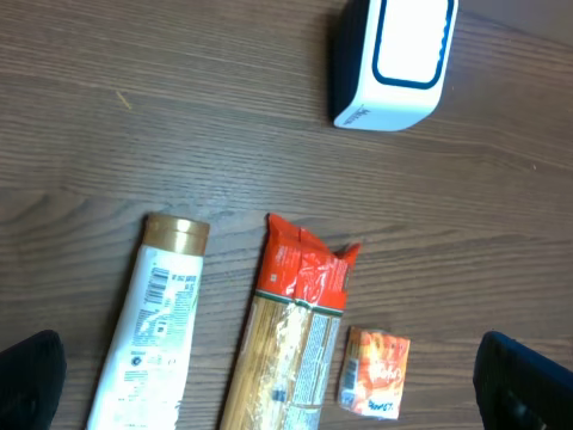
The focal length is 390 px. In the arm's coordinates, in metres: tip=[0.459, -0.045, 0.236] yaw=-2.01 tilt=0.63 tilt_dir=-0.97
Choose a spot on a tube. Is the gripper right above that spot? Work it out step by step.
Tube: at (141, 384)
Going straight down, the gripper lands at: (167, 282)
Error right in the picture ~ -0.016 m
Error up in the picture ~ -0.075 m
Picture right, in the arm's axes = (cos(yaw), sin(yaw)) = (cos(-2.01), sin(-2.01)) = (-0.425, -0.905)
Picture up, in the arm's axes = (-sin(yaw), cos(yaw)) = (0.905, -0.425)
Move = error right * picture right + error up * picture up = -0.016 * (-0.425, -0.905) + (-0.075) * (0.905, -0.425) = (-0.061, 0.046) m
Goal = tip + move = (0.459, -0.045) + (-0.061, 0.046) = (0.398, 0.001) m
Distance to move = sqrt((-0.061)**2 + 0.046**2) = 0.076 m
Lined up (within 0.02 m)? 0.076 >= 0.02, so no
